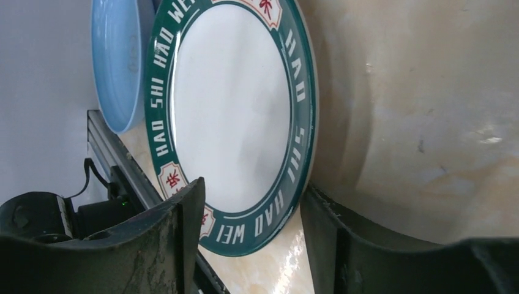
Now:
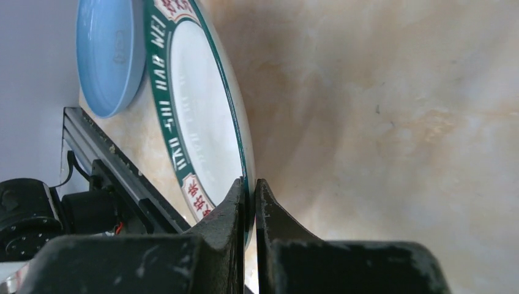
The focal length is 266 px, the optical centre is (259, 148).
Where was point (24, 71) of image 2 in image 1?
[49, 76]
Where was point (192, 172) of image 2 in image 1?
hidden
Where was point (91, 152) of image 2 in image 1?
[110, 158]
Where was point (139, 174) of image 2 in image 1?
[151, 184]
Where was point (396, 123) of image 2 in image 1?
[448, 169]
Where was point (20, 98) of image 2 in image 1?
[47, 103]
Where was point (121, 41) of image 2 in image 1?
[132, 46]
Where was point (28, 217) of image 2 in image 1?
[36, 232]
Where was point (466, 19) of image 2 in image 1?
out of view
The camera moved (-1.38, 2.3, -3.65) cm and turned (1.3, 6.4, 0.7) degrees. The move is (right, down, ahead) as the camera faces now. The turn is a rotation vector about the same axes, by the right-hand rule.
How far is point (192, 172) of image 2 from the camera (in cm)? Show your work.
Match in image 1: hidden, so can't triangulate
Estimated depth ≈ 25.7 cm
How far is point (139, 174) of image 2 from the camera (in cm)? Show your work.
Match in image 1: (151, 184)
Lens distortion: small
With the camera's turn undone = (151, 184) rotated by (-1.3, -6.4, -0.7) degrees = (115, 194)
Disparity in x = 115 - 139 = -24 px
Pixels from centre = 115 - 259 = -144 px
Depth = (focal length * move right - pixels from centre * move ahead) / disparity = (266 * (-1.38) - (-144) * (-3.65)) / (-24) = (-367.08 - 525.6) / (-24) = -892.68 / (-24) = 37.2 cm
